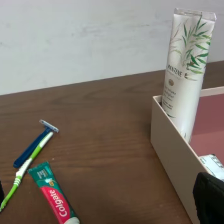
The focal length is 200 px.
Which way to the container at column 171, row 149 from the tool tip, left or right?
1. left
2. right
2.

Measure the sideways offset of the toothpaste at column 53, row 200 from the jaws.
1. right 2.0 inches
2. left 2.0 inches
2.

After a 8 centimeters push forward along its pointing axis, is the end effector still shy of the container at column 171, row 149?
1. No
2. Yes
2.

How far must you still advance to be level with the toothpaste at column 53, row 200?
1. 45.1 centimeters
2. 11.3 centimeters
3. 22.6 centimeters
2.

